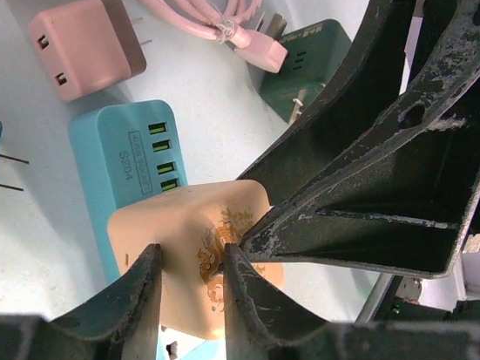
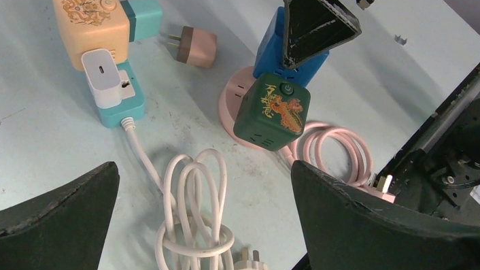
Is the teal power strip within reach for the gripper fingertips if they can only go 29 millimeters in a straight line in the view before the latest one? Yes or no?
no
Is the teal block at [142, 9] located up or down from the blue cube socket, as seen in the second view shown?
up
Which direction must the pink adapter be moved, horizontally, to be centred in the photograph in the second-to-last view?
right
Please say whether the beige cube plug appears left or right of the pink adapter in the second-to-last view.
right
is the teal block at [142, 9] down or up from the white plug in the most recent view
up
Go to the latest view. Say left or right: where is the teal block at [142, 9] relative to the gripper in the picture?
left
